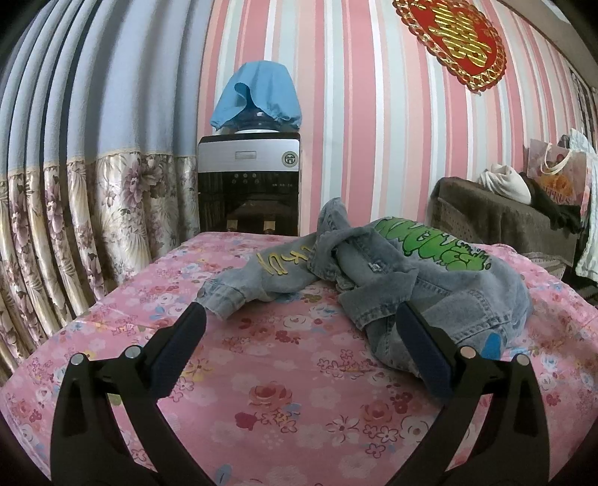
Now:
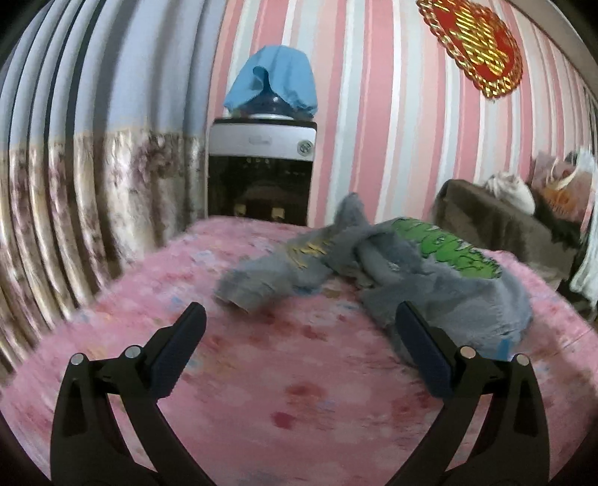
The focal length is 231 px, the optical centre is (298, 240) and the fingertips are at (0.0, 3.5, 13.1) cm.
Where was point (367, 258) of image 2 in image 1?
[346, 260]
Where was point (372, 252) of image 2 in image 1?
[351, 254]
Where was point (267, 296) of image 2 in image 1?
[238, 302]
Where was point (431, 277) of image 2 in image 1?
[411, 274]
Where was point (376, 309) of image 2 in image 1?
[354, 311]
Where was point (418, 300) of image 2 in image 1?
[398, 299]
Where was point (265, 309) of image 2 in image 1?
[241, 316]
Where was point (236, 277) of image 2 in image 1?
[213, 286]
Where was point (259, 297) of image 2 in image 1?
[230, 303]
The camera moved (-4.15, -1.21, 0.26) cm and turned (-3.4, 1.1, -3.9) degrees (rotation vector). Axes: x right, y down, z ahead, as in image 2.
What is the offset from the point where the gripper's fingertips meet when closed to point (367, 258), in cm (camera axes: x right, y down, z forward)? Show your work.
Match in image 1: (346, 260)
Lens distortion: small
Corrected for the turn = (346, 260) rotated by (3.4, -1.1, 3.9) degrees = (340, 249)
Parallax in x = 340 − 367 = -27 px
Pixels from centre = 340 − 298 = 42 px
Depth = (focal length × move right − pixels from centre × move ahead) / parallax = (231 × (-4.15) − 42 × 0.26) / (-27) = (-958.65 − 10.92) / (-27) = -969.57 / (-27) = 35.9 cm
Right of the camera ≈ 11.1 cm
Down from the camera ≈ 2.9 cm
From the fingertips = (right, down, depth) − fingertips = (11.1, 2.9, 35.9) − (0.0, 3.5, 13.1) = (11.1, -0.6, 22.8) cm
Between the fingers? no
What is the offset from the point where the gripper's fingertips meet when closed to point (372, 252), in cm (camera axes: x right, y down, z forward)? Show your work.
Match in image 1: (351, 254)
Lens distortion: too large to triangulate
Depth ≈ 35.9 cm
Right of the camera ≈ 11.8 cm
Down from the camera ≈ 2.0 cm
From the fingertips = (right, down, depth) − fingertips = (11.8, 2.0, 35.9) − (0.0, 3.5, 13.1) = (11.8, -1.5, 22.8) cm
Between the fingers? no
